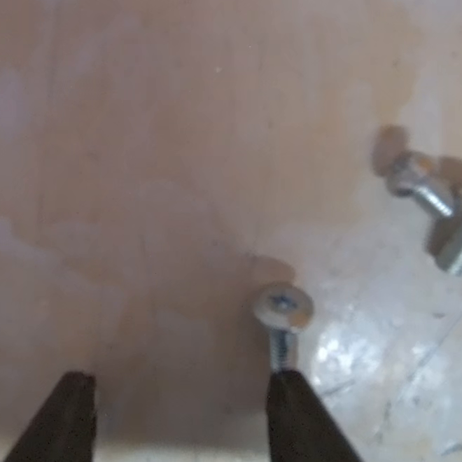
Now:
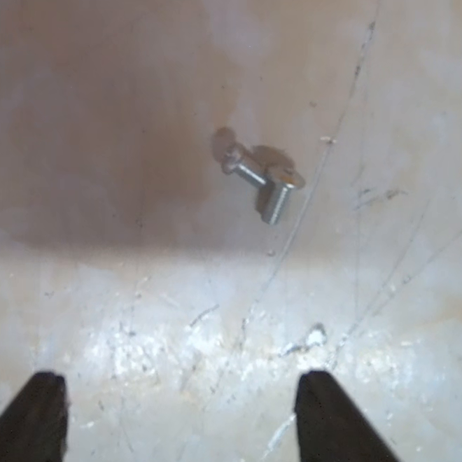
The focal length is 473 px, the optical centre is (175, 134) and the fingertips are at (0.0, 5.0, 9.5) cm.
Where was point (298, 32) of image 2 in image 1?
out of view
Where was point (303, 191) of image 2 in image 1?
out of view
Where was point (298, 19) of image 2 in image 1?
out of view
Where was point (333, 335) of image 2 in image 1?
out of view
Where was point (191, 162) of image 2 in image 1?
[337, 172]
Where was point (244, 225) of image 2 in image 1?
[405, 270]
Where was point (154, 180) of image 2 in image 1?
[279, 195]
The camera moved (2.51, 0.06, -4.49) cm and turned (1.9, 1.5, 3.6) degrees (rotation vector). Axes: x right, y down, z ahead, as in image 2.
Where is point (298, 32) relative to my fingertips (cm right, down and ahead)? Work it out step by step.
Same point in image 1: out of view, so can't triangulate
Depth by eye ≈ 13.5 cm
Right of the camera ≈ 3.5 cm
Down from the camera ≈ -2.7 cm
Offset = (right, down, depth) - fingertips = (3.5, -2.7, 13.5) - (0.0, 5.0, 9.5) = (3.5, -7.7, 4.0) cm
Would the fingertips close on that exact spot? no
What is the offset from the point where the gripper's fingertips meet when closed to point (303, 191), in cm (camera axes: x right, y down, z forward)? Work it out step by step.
Same point in image 1: out of view, so can't triangulate
Depth by eye ≈ 14.0 cm
Right of the camera = (x - centre x) × depth / focal length = (303 - 175) × 14.0 / 473 = 3.8 cm
Down from the camera = (y - centre y) × depth / focal length = (191 - 134) × 14.0 / 473 = 1.7 cm
Offset = (right, down, depth) - fingertips = (3.8, 1.7, 14.0) - (0.0, 5.0, 9.5) = (3.8, -3.3, 4.5) cm
Would the fingertips close on that exact spot? no
